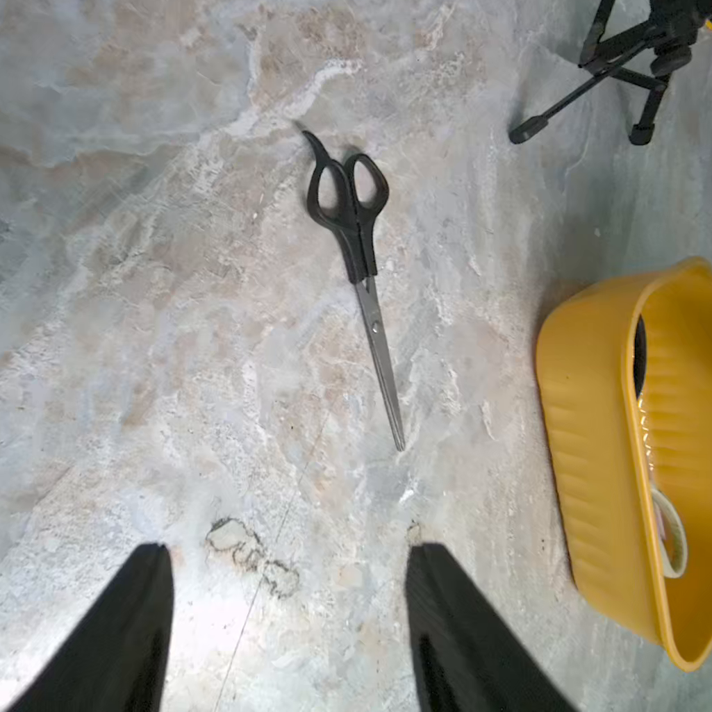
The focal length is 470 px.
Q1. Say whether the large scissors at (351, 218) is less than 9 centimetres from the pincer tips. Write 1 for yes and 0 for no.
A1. 0

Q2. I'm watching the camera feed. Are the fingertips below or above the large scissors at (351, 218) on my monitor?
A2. below

